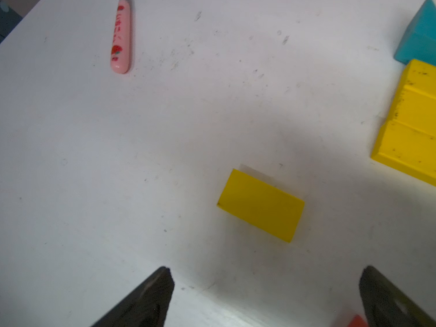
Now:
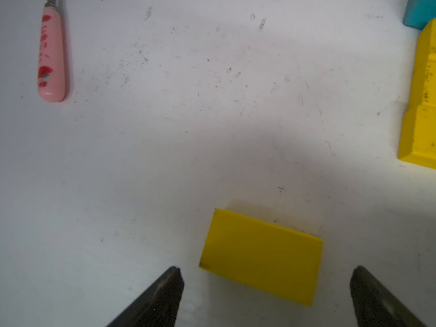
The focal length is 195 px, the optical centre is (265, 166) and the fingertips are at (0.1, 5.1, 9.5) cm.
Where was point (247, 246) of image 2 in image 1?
[253, 197]
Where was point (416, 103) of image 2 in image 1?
[388, 119]
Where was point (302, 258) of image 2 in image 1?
[289, 210]
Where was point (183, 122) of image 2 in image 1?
[215, 104]
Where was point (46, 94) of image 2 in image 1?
[116, 66]
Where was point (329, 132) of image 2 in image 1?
[323, 130]
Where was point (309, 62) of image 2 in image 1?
[317, 75]
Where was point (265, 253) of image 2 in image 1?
[264, 203]
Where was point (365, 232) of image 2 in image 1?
[337, 205]
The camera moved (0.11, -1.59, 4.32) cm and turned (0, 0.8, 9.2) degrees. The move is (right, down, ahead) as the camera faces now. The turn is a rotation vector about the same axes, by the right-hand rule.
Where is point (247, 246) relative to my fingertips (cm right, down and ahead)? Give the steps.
Match in image 1: (253, 197)
Lens distortion: small
Corrected for the turn = (253, 197) rotated by (0, -0.8, -9.2) degrees = (255, 199)
Disparity in y = 199 - 246 = -47 px
Pixels from centre = 199 - 166 = 33 px
Depth = (focal length × move down - pixels from centre × move ahead) / disparity = (195 × (-1.59) - 33 × 4.32) / (-47) = (-310.05 - 142.56) / (-47) = -452.61 / (-47) = 9.6 cm
Right of the camera ≈ -0.9 cm
Down from the camera ≈ 3.7 cm
Offset = (right, down, depth) - fingertips = (-0.9, 3.7, 9.6) - (0.1, 5.1, 9.5) = (-1.0, -1.4, 0.1) cm
Between the fingers? maybe
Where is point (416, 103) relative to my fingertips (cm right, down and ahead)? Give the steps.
Match in image 1: (388, 119)
Lens distortion: small
Corrected for the turn = (388, 119) rotated by (0, -0.8, -9.2) degrees = (375, 101)
Disparity in x = 375 - 416 = -41 px
Pixels from centre = 375 - 265 = 110 px
Depth = (focal length × move right - pixels from centre × move ahead) / disparity = (195 × 0.11 - 110 × 4.32) / (-41) = (21.45 - 475.2) / (-41) = -453.75 / (-41) = 11.1 cm
Right of the camera ≈ 8.6 cm
Down from the camera ≈ -3.3 cm
Offset = (right, down, depth) - fingertips = (8.6, -3.3, 11.1) - (0.1, 5.1, 9.5) = (8.5, -8.4, 1.6) cm
Between the fingers? no
